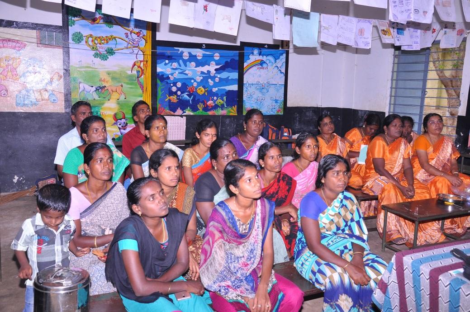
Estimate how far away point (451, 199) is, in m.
4.855
